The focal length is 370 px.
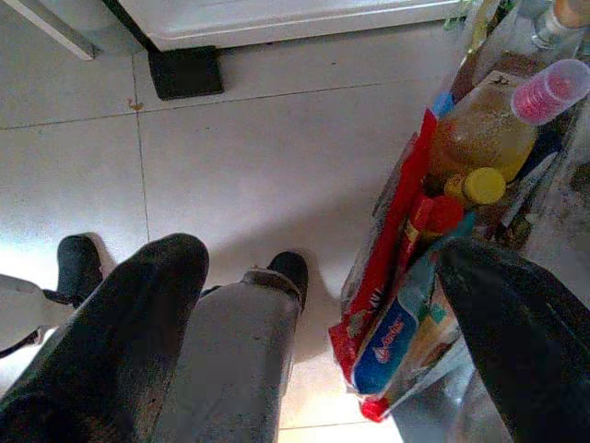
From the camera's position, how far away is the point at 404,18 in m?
0.589

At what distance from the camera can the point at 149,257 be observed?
8.0 centimetres

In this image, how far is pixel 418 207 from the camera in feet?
0.838

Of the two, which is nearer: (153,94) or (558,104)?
(558,104)

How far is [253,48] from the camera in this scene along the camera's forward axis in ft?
2.104

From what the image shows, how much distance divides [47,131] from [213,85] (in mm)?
314

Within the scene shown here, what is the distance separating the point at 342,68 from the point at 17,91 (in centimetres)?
58.1

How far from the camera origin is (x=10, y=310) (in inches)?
15.52

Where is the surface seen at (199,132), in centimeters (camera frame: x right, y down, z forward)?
(-16.8, -14.7, 65.0)

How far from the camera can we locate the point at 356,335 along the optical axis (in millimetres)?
294

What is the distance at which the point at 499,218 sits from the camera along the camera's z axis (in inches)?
10.27

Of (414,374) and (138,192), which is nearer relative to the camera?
(414,374)

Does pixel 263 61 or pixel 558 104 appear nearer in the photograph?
pixel 558 104

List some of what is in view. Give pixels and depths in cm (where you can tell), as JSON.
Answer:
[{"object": "yellow cap", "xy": [480, 185], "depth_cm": 23.2}, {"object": "red packet", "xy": [387, 259]}]

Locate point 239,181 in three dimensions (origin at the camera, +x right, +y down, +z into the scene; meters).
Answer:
(-0.098, -0.061, 0.646)

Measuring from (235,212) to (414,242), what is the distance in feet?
1.416

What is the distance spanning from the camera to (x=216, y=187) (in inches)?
25.48

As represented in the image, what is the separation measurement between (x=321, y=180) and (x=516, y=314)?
0.575 metres
